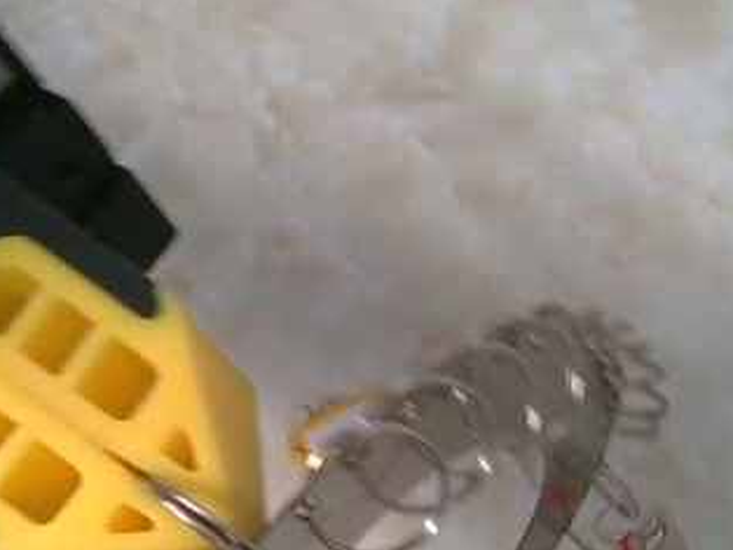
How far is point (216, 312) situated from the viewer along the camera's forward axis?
40.0cm

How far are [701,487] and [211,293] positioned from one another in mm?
218

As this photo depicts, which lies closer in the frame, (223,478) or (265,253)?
(223,478)

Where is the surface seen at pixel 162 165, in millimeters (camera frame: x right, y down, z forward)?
(-105, -56, 476)

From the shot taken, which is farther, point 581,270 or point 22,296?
point 581,270

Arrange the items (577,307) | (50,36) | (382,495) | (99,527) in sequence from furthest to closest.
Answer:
(50,36) → (577,307) → (382,495) → (99,527)

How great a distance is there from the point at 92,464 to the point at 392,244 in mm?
273

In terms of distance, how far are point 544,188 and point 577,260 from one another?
41mm

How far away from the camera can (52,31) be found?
23.45 inches

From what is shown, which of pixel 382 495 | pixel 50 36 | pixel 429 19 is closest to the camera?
pixel 382 495

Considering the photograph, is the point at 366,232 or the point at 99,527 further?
the point at 366,232

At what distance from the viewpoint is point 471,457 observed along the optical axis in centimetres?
16.5

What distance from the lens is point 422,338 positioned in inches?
14.16

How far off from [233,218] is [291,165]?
3.9 centimetres

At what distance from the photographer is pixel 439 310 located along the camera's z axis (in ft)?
1.200

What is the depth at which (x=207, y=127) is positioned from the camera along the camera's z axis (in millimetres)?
483

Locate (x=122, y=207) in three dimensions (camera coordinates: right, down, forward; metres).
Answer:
(-0.052, -0.014, 0.198)

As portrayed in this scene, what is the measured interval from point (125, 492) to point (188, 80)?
1.357ft

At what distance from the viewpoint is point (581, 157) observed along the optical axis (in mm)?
393

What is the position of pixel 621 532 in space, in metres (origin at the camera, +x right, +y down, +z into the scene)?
(0.081, 0.082, 0.290)

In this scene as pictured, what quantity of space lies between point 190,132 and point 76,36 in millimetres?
152

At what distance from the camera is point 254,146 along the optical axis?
463 millimetres

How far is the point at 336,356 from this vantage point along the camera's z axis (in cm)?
36.7
